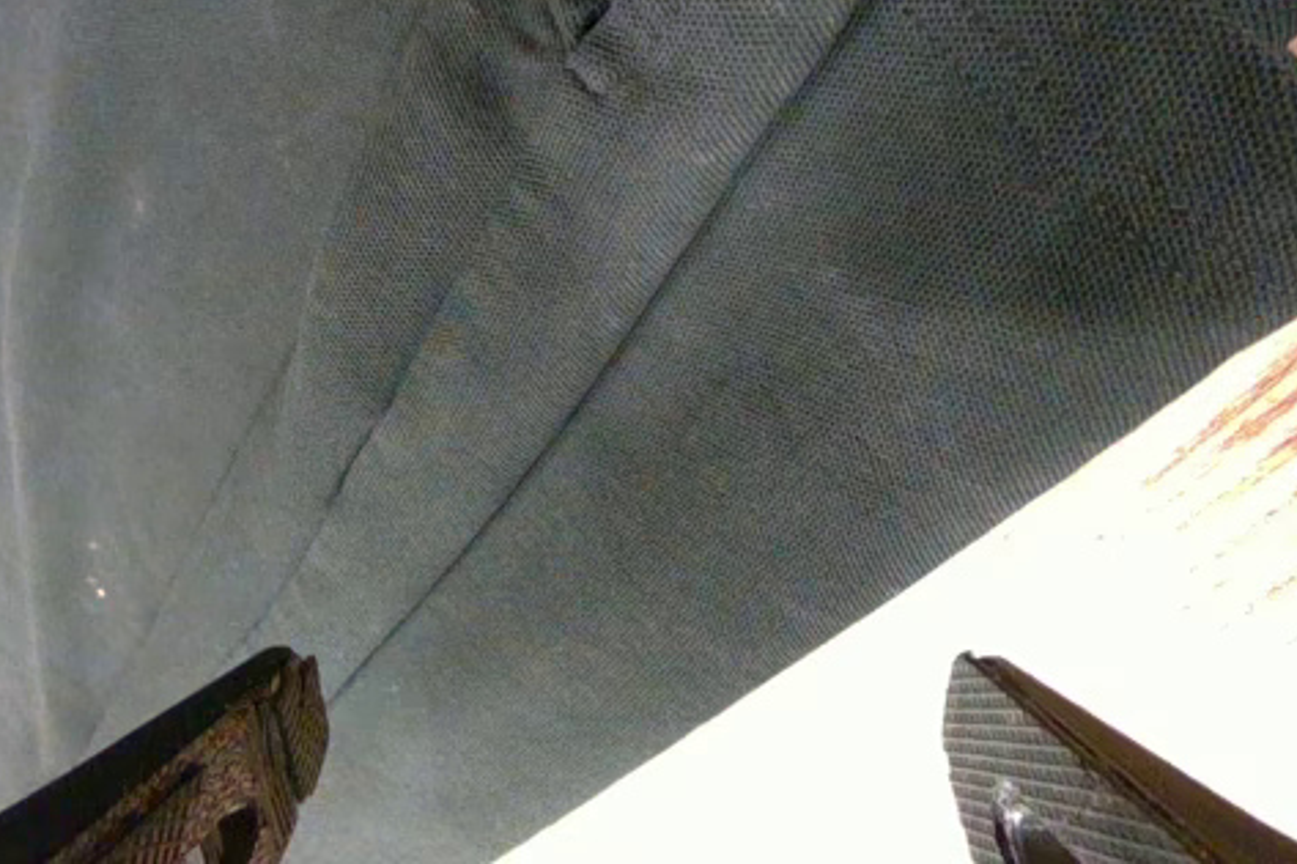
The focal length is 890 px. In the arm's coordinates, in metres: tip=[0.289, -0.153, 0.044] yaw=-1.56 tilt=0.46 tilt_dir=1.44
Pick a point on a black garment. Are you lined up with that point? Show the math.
Black garment: at (467, 272)
Going straight down, the gripper lands at: (785, 480)
Offset right in the picture ~ -0.060 m
Offset up in the picture ~ 0.026 m
Picture right, in the arm's axes = (cos(yaw), sin(yaw)) = (cos(-1.56), sin(-1.56)) = (0.011, -1.000)
Picture up, in the arm's axes = (-sin(yaw), cos(yaw)) = (1.000, 0.011)
Move = offset right * picture right + offset up * picture up = -0.060 * (0.011, -1.000) + 0.026 * (1.000, 0.011) = (0.025, 0.060) m
Target = tip + move = (0.289, -0.153) + (0.025, 0.060) = (0.314, -0.093) m
Distance to move = sqrt(0.025**2 + 0.060**2) = 0.065 m
Lined up (within 0.02 m)? 0.065 >= 0.02, so no
